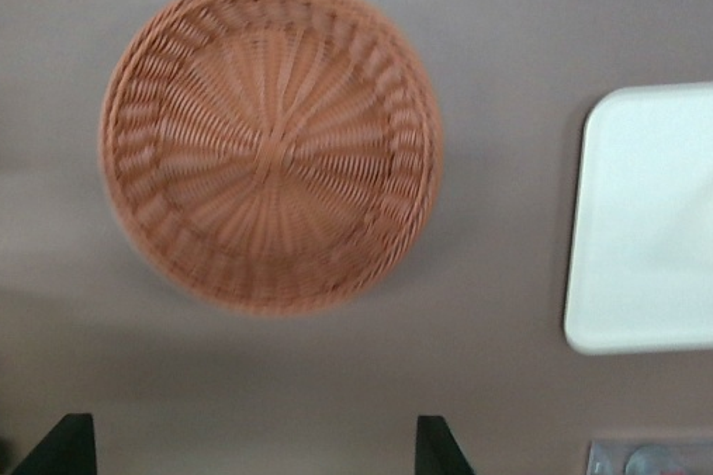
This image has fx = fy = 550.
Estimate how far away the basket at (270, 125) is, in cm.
47.2
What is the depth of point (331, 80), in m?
0.483
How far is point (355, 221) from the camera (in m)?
0.521
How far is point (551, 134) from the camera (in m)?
0.506
